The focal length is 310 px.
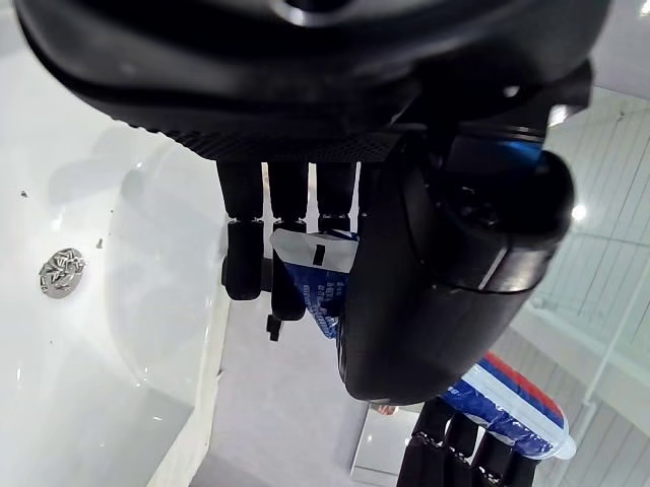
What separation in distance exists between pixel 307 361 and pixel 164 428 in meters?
0.241

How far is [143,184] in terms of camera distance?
398 mm

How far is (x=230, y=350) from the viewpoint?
0.588 meters

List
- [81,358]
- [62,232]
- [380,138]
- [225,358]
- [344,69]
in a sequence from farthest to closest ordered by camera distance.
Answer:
[225,358] > [81,358] > [62,232] > [380,138] > [344,69]

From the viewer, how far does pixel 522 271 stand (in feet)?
0.154

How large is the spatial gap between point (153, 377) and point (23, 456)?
0.540 ft

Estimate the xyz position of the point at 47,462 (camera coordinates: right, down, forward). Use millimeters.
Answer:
(-300, 212, 319)

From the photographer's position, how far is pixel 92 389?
15.66 inches

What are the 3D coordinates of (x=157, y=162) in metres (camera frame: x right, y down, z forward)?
(-0.228, -0.118, 0.396)

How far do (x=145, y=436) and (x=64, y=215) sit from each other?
290mm

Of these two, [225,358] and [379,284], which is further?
[225,358]

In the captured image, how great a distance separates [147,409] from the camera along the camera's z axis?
438mm

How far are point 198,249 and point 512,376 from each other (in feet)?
1.328

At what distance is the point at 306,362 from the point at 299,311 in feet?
1.573

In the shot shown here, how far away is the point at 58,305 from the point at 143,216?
0.443ft

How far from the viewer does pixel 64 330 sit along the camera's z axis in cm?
36.6

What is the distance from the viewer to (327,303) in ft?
0.407

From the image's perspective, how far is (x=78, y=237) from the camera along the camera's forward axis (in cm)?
35.5

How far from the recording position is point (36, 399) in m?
0.332

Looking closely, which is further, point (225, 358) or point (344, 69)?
point (225, 358)

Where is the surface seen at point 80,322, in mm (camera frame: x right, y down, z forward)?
(-316, 81, 386)

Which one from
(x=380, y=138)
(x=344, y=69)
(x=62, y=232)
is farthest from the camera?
(x=62, y=232)

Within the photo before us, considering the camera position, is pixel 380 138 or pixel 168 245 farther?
pixel 168 245
